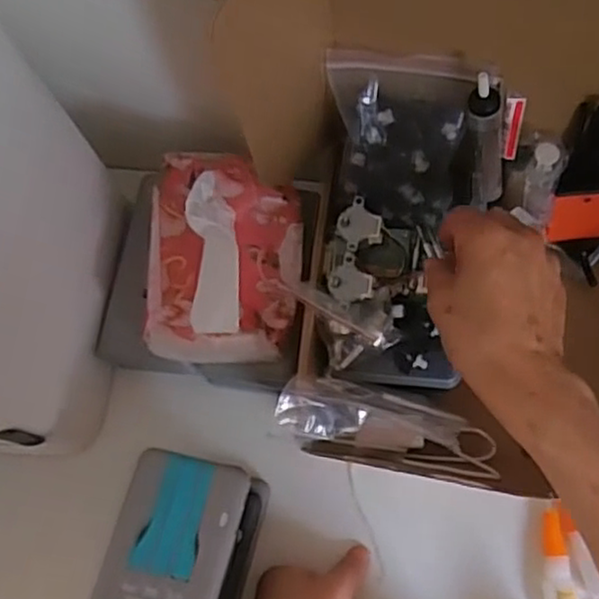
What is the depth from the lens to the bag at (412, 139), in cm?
43.7
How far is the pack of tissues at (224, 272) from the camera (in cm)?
43.8
